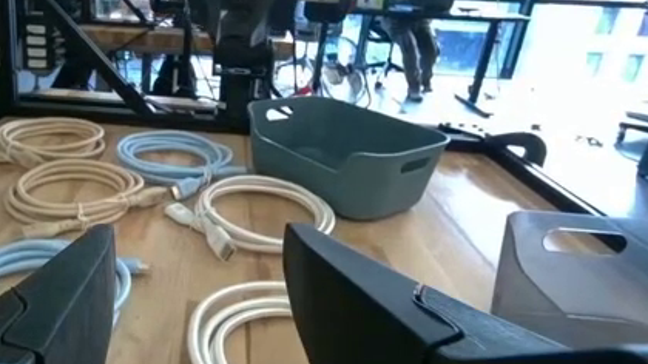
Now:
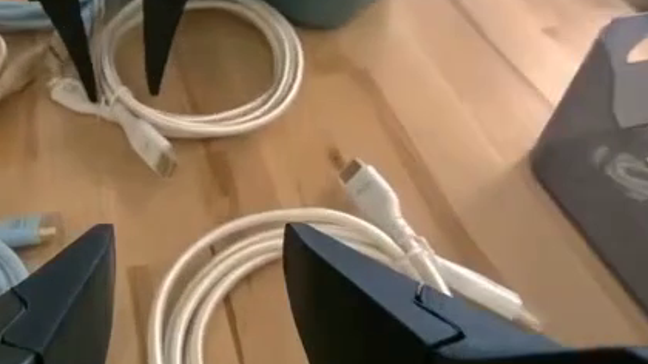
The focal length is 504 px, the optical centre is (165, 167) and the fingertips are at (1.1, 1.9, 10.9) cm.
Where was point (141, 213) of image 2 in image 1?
[204, 277]
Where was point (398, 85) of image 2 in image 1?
[402, 259]
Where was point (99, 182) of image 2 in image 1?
[181, 257]
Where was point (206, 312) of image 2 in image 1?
[229, 325]
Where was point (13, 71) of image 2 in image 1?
[144, 195]
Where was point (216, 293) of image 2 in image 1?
[240, 317]
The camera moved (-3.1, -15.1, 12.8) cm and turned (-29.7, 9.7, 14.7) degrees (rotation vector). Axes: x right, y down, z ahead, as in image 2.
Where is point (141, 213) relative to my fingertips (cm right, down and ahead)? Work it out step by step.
Same point in image 1: (204, 277)
Lens distortion: small
With the camera's turn undone = (204, 277) rotated by (29.7, -9.7, -14.7) degrees = (110, 9)
Shift in y = 9 - 213 = -204 px
Pixels from centre = 9 - 167 = -158 px
Depth = (focal length · move down - pixels from centre · move ahead) / shift = (504 · (-15.1) - (-158) · 12.8) / (-204) = (-7610.4 - (-2022.4)) / (-204) = -5588 / (-204) = 27.4 cm
Right of the camera = (x - centre x) · depth / focal length = (141 - 165) · 27.4 / 504 = -1.3 cm
Down from the camera = (y - centre y) · depth / focal length = (213 - 167) · 27.4 / 504 = 2.5 cm
Offset = (right, down, depth) - fingertips = (-1.3, 2.5, 27.4) - (1.1, 1.9, 10.9) = (-2.4, 0.6, 16.5) cm
Between the fingers? no
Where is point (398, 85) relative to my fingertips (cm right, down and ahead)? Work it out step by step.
Same point in image 1: (402, 259)
Lens distortion: small
With the camera's turn undone = (402, 259) rotated by (29.7, -9.7, -14.7) degrees = (298, -60)
Shift in y = -60 - 85 = -145 px
Pixels from centre = -60 - 167 = -227 px
Depth = (focal length · move down - pixels from centre · move ahead) / shift = (504 · (-15.1) - (-227) · 12.8) / (-145) = (-7610.4 - (-2905.6)) / (-145) = -4704.8 / (-145) = 32.4 cm
Right of the camera ≈ 15.2 cm
Down from the camera ≈ -5.3 cm
Offset = (right, down, depth) - fingertips = (15.2, -5.3, 32.4) - (1.1, 1.9, 10.9) = (14.1, -7.2, 21.5) cm
Between the fingers? no
